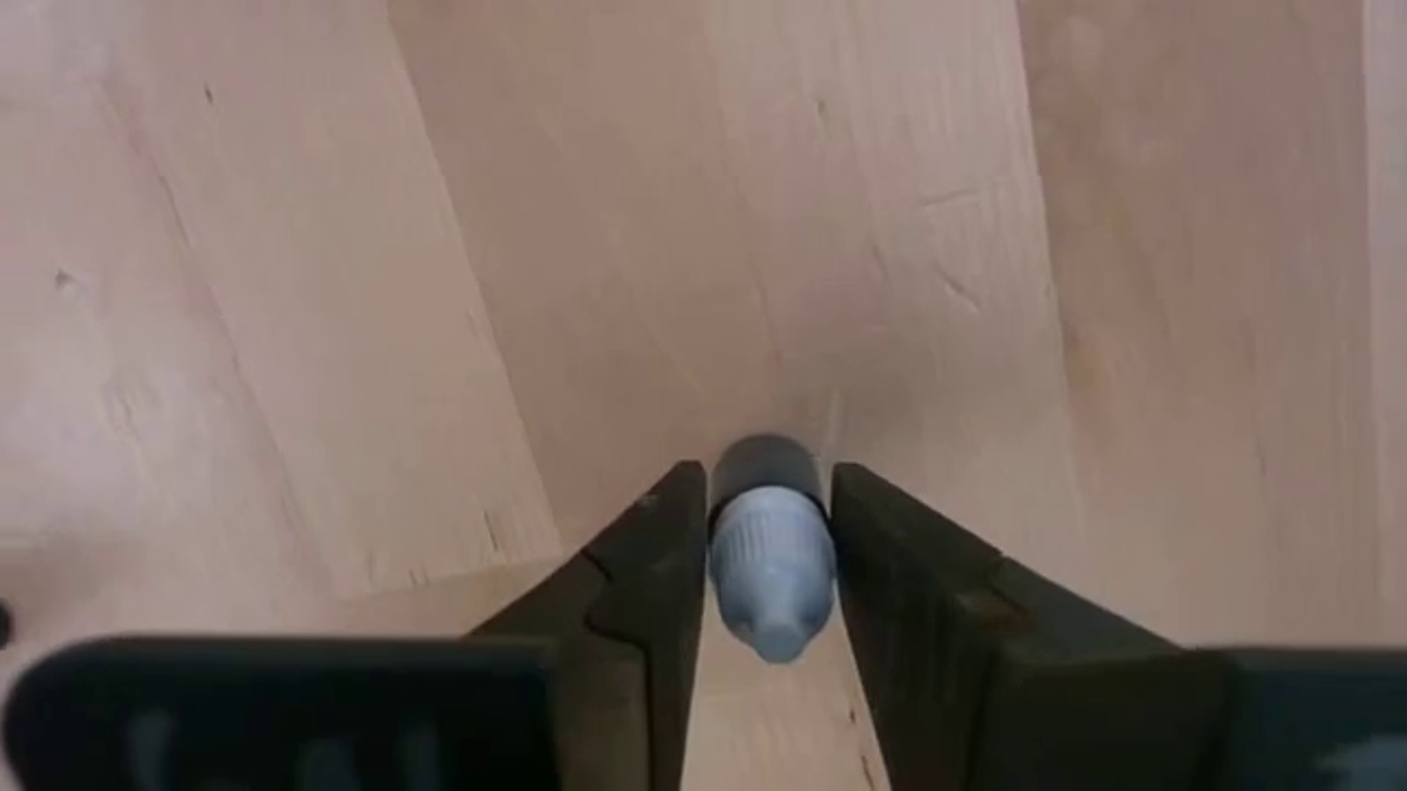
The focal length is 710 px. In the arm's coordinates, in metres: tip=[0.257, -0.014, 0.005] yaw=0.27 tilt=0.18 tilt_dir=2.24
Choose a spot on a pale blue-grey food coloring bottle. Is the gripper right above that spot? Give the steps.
Pale blue-grey food coloring bottle: pixel (768, 563)
Spot straight below the gripper: (771, 515)
Gap right in the picture ≈ 0.000 m
Gap up in the picture ≈ 0.000 m
Picture right, in the arm's axes = (cos(yaw), sin(yaw)) = (cos(0.27), sin(0.27)) = (0.964, 0.267)
Picture up, in the arm's axes = (-sin(yaw), cos(yaw)) = (-0.267, 0.964)
Move = gap right * picture right + gap up * picture up = 0.000 * (0.964, 0.267) + 0.000 * (-0.267, 0.964) = (0.000, 0.000) m
New position = tip + move = (0.257, -0.014) + (0.000, 0.000) = (0.257, -0.014) m
Distance to move = sqrt(0.000^2 + 0.000^2) = 0.000 m
Lined up (within 0.02 m)? 0.000 < 0.02, so yes
